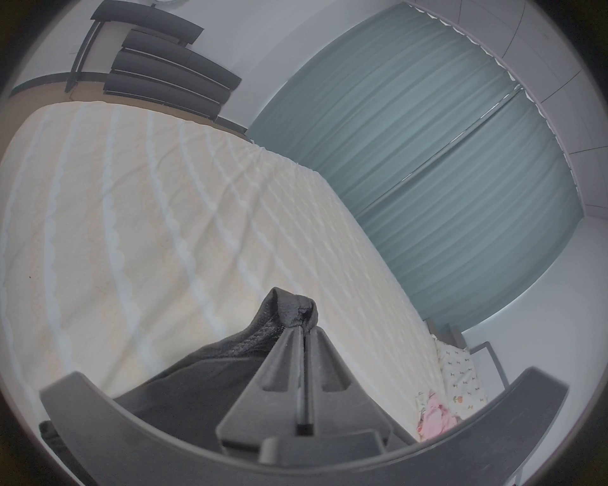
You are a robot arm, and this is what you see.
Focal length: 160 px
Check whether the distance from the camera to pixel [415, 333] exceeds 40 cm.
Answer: yes
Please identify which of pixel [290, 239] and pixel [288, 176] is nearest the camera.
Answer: pixel [290, 239]
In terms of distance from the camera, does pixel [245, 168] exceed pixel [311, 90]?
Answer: no
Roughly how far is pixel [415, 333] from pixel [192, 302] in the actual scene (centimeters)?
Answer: roughly 100.9 cm
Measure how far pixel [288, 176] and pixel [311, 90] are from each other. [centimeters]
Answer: roughly 152.0 cm
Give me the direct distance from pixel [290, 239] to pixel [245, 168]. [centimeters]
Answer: roughly 23.3 cm
